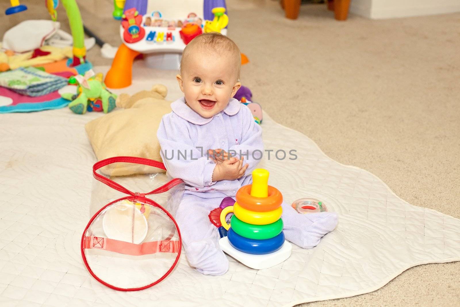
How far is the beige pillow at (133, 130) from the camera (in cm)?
136.4
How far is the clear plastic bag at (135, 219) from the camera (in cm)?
101.0
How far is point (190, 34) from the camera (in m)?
1.905
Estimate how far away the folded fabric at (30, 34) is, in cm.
218.2
